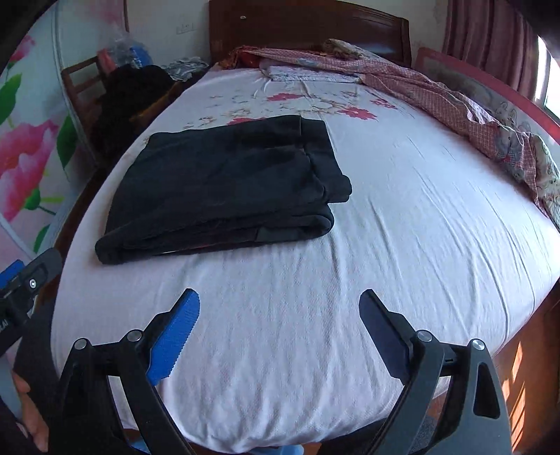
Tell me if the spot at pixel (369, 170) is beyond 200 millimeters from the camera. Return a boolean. True
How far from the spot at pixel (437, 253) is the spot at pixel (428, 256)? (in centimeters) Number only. 1.9
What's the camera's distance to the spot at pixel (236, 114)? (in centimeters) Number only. 48.0
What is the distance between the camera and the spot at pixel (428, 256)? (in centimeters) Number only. 22.6
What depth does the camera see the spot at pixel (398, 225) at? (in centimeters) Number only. 25.6
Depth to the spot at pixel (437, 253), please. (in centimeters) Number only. 22.9
